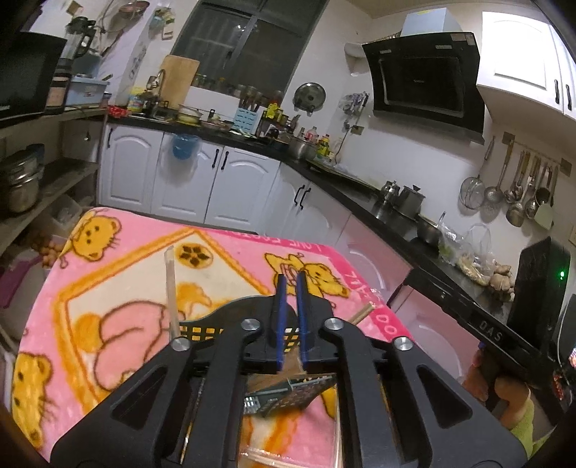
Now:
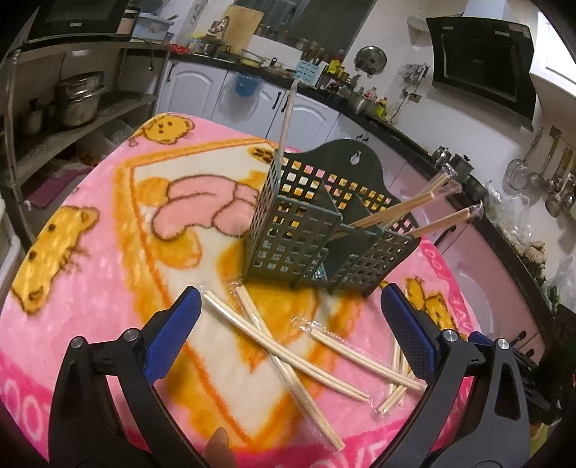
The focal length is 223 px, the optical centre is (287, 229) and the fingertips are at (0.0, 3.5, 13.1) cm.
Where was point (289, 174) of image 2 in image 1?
[193, 336]
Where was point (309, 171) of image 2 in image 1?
[211, 331]
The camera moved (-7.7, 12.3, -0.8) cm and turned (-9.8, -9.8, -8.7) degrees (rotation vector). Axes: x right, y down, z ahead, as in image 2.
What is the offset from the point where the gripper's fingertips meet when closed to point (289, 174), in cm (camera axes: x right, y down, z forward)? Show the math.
In image 1: (193, 336)
Lens distortion: too large to triangulate
Depth by eye ≈ 23.9 cm
Right of the camera ≈ 0.2 cm
Down from the camera ≈ -6.1 cm
Offset = (right, down, depth) − fingertips = (0.2, -6.1, 23.9) − (0.0, 3.5, 13.1) = (0.2, -9.6, 10.8) cm
Between the fingers? no
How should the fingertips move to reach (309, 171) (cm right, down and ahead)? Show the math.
In image 1: (211, 331)
Lens distortion: too large to triangulate
Depth by eye ≈ 24.0 cm
Right of the camera ≈ 2.4 cm
Down from the camera ≈ -6.4 cm
Offset = (right, down, depth) − fingertips = (2.4, -6.4, 24.0) − (0.0, 3.5, 13.1) = (2.4, -9.9, 10.9) cm
Between the fingers? no
